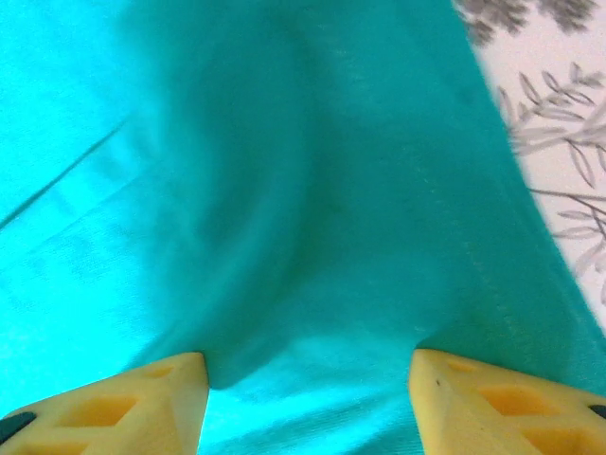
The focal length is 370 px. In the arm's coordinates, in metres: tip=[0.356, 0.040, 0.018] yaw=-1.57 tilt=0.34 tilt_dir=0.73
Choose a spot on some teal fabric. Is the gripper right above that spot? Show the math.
Teal fabric: at (275, 187)
Where the gripper would land: (318, 349)
Offset right in the image ~ -0.011 m
Offset up in the image ~ 0.044 m
Image right, in the arm's axes = (cos(yaw), sin(yaw)) = (cos(-1.57), sin(-1.57)) = (0.001, -1.000)
Image up, in the arm's axes = (-sin(yaw), cos(yaw)) = (1.000, 0.001)
Move = offset right * image right + offset up * image up = -0.011 * (0.001, -1.000) + 0.044 * (1.000, 0.001) = (0.044, 0.011) m
Target = tip + move = (0.356, 0.040) + (0.044, 0.011) = (0.400, 0.051) m
Length of the move = sqrt(0.044**2 + 0.011**2) = 0.045 m
Lined up (within 0.02 m)? 0.045 >= 0.02, so no
